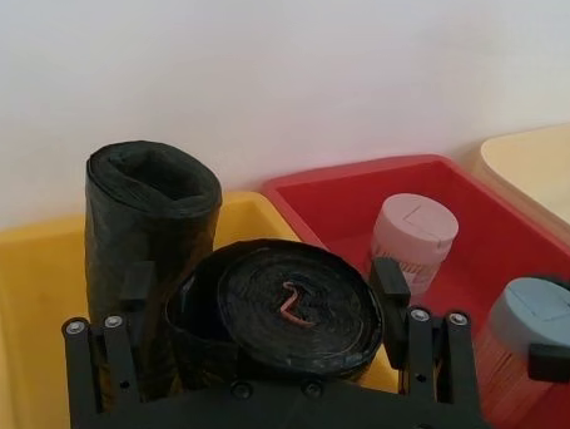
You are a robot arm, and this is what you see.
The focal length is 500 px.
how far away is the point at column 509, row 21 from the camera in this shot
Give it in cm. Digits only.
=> 41.2
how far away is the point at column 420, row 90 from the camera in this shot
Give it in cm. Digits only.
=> 40.2
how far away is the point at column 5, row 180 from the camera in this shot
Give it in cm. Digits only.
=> 27.3
